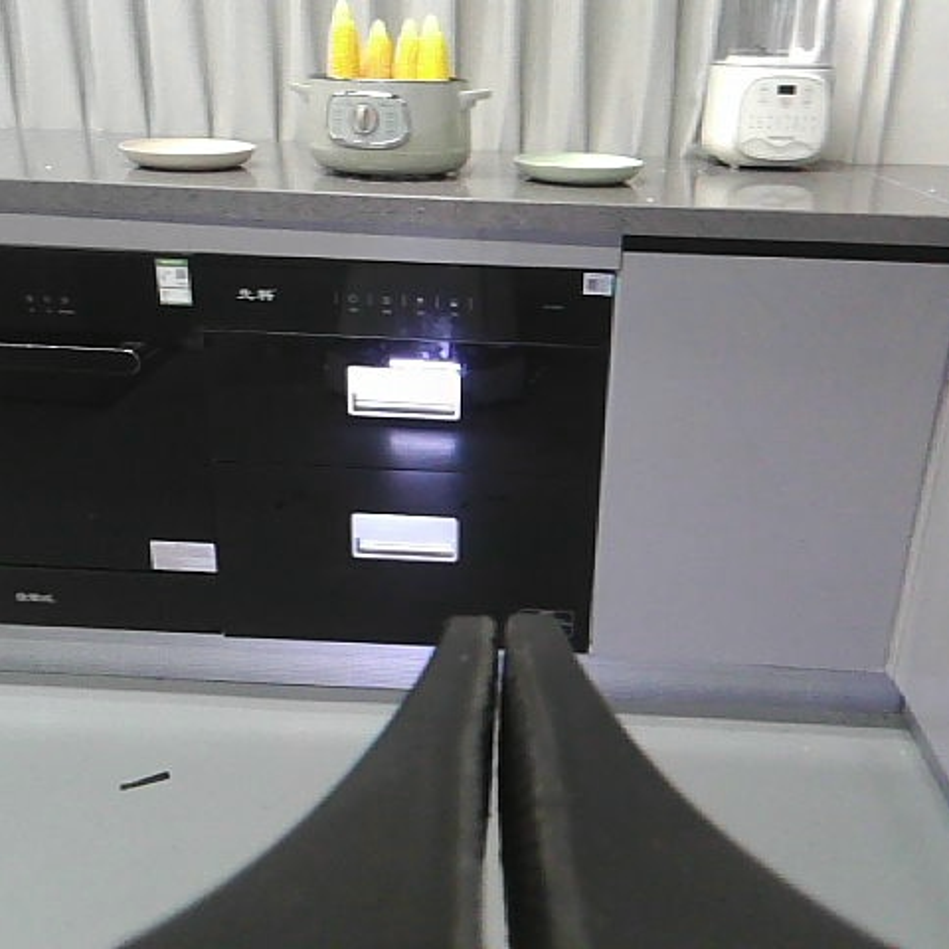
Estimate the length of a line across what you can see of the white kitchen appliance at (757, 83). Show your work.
Actual size ≈ 19.9 cm
Edges: (709, 82), (830, 85)
Size in pixels = √((830 − 709)² + (85 − 82)²) = 121 px
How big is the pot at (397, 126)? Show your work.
Actual size ≈ 23.6 cm
Edges: (306, 124), (470, 129)
Size in pixels = √((470 − 306)² + (129 − 124)²) = 164 px
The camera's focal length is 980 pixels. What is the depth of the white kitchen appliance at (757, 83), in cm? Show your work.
Distance from the camera = focal length × actual size / size in pixels = 980 × 19.9 / 121 = 161.2 cm
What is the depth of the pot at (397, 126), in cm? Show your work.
Distance from the camera = focal length × actual size / size in pixels = 980 × 23.6 / 164 = 141.0 cm
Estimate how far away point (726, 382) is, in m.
1.372
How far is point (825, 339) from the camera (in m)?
1.347
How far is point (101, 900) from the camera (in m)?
1.230
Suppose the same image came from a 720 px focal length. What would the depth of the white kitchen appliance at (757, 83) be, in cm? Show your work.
Distance from the camera = focal length × actual size / size in pixels = 720 × 19.9 / 121 = 118.4 cm
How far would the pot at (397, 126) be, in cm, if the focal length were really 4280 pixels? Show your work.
Distance from the camera = focal length × actual size / size in pixels = 4280 × 23.6 / 164 = 615.9 cm
